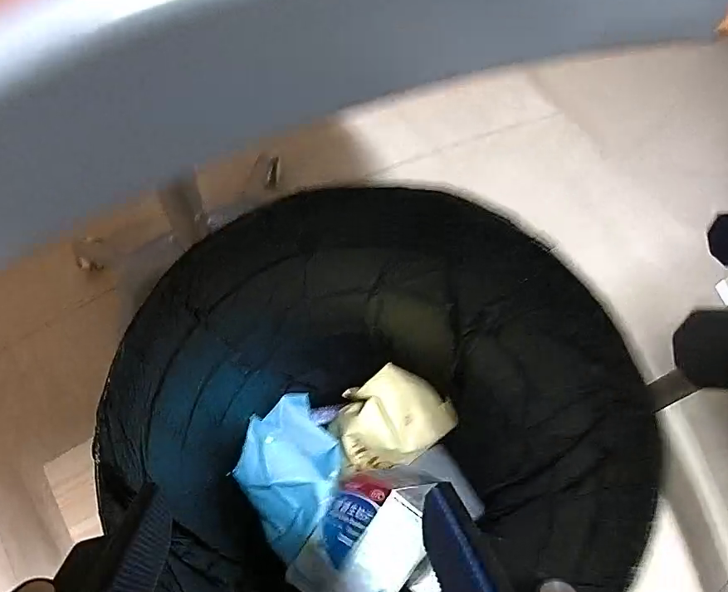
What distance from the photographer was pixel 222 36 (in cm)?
6.6

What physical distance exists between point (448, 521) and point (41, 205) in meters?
0.095

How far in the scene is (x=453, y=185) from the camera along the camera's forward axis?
109.9cm

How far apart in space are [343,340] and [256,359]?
0.060m

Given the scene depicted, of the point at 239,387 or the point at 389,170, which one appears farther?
the point at 389,170

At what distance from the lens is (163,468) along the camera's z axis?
21.9 cm

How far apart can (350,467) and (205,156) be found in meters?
0.268

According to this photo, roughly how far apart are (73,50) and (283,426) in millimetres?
288

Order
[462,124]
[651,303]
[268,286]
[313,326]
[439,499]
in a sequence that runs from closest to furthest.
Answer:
[439,499], [268,286], [313,326], [651,303], [462,124]

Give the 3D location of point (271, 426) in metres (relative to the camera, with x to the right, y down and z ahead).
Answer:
(-0.058, 0.081, 0.309)

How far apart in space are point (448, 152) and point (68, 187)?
45.24 inches

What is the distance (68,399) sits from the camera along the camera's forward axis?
800 millimetres

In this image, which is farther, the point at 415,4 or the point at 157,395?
the point at 157,395

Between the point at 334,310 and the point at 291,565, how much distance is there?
156 millimetres

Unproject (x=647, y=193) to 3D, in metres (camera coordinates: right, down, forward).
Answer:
(0.734, -0.287, 1.159)

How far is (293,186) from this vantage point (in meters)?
1.044

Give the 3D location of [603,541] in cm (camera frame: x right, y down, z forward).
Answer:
(11.0, 10.2, 18.9)

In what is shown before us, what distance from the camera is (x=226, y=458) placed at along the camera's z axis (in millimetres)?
290

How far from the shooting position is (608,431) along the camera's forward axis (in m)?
0.217

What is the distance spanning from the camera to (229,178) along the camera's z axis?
1.016m

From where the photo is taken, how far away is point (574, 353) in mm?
235

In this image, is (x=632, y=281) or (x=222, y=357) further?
(x=632, y=281)

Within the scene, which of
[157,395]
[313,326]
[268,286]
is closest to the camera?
[157,395]
